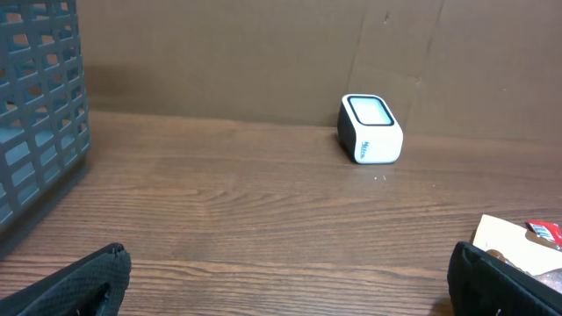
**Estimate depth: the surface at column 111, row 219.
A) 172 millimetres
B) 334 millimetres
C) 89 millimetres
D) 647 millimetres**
B) 334 millimetres

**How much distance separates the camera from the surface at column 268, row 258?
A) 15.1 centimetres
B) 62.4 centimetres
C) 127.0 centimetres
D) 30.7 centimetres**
D) 30.7 centimetres

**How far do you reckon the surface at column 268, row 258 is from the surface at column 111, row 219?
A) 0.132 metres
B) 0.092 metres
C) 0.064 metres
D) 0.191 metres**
D) 0.191 metres

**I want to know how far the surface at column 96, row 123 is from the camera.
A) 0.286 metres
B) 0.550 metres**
B) 0.550 metres

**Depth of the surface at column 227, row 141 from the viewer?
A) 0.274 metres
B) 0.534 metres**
B) 0.534 metres

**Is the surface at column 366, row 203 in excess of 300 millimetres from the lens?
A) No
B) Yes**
B) Yes

